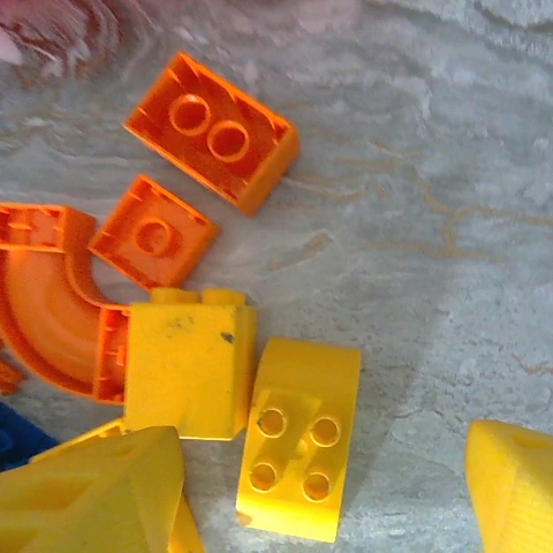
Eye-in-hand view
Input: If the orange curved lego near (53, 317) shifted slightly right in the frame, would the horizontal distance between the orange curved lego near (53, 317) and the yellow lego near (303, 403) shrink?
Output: yes
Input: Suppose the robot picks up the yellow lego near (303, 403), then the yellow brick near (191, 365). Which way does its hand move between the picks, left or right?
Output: left
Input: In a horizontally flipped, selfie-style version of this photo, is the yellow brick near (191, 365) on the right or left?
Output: right
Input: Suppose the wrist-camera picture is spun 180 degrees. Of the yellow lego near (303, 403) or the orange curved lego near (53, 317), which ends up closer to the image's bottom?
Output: the orange curved lego
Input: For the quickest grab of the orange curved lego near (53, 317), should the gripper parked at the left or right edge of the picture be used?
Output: left
